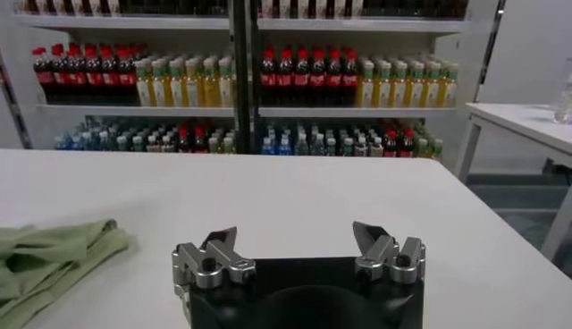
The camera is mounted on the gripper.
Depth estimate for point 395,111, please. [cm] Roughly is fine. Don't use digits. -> one hundred twenty-nine centimetres
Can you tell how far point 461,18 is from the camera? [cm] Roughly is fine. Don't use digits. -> one hundred twenty-three centimetres
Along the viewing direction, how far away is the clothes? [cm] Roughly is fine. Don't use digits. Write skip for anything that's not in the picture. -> thirty-three centimetres
